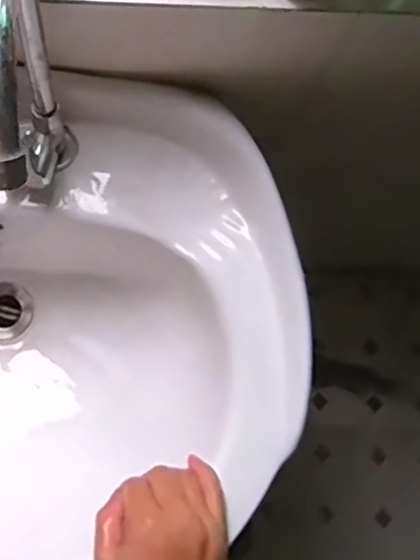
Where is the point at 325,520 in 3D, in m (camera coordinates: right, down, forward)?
(0.200, 0.427, 1.334)

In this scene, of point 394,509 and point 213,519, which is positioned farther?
point 394,509

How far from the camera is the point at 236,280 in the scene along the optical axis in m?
0.59

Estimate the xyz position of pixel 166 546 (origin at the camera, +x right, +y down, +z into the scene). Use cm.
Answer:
(-3.4, 18.1, 49.3)

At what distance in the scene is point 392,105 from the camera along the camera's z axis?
3.824 ft

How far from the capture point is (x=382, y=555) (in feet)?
4.40

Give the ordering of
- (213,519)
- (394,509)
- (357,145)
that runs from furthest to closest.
(394,509), (357,145), (213,519)

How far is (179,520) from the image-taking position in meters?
0.50

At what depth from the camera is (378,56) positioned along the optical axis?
3.680 feet

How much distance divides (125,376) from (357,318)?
768 millimetres

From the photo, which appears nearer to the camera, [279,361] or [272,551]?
[279,361]

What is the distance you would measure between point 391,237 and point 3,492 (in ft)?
2.83

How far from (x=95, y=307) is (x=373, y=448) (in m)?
0.82

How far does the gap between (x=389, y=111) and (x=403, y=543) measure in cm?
78.3

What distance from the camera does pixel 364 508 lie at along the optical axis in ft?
4.38

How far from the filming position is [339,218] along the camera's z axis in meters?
1.27

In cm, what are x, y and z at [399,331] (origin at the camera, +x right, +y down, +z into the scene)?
(35.7, 8.8, 137.2)

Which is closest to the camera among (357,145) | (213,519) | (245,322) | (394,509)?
(213,519)

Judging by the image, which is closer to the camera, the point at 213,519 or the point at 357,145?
the point at 213,519

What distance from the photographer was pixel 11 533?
641 millimetres

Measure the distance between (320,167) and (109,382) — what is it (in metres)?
0.70

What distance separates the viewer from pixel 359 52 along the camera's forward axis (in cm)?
112.3

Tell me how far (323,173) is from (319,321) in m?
0.30
